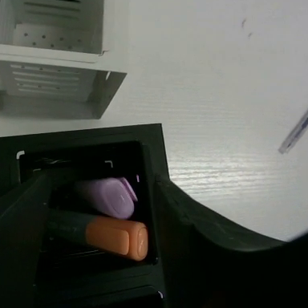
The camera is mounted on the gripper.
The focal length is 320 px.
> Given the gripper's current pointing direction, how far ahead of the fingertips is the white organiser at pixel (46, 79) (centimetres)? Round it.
Still 12 cm.
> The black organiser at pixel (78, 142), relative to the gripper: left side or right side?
It's left for the black organiser at pixel (78, 142).
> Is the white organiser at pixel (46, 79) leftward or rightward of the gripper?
Left, no doubt.
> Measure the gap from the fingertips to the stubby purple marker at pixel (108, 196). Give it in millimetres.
roughly 51 mm
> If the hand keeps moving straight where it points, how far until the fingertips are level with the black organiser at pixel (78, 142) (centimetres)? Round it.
4 cm along the approach axis.
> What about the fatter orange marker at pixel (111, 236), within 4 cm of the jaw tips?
no
